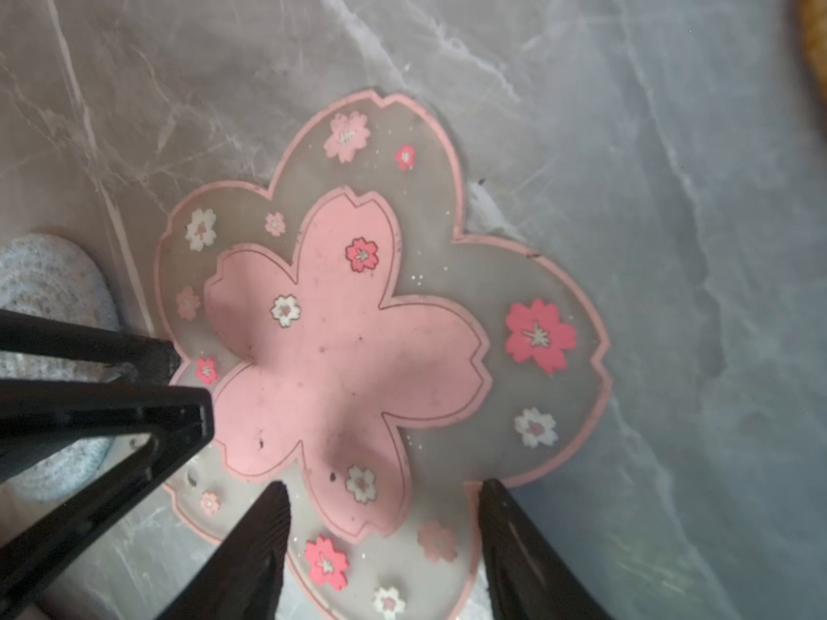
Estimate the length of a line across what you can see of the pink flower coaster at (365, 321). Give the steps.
Physical size ≈ 14.9 cm
Opposite edges: (170, 217), (528, 481)
Size in the image = √((528 − 170)² + (481 − 217)²) = 445 px
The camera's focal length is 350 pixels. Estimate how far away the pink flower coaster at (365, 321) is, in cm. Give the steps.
Depth = focal length × physical size / size in the image = 350 × 14.9 / 445 = 11.7 cm
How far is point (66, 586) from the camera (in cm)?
15.0
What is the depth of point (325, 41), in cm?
11.5
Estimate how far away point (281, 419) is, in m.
0.118
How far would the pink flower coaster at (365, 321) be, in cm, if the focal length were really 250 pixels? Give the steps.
Depth = focal length × physical size / size in the image = 250 × 14.9 / 445 = 8.4 cm
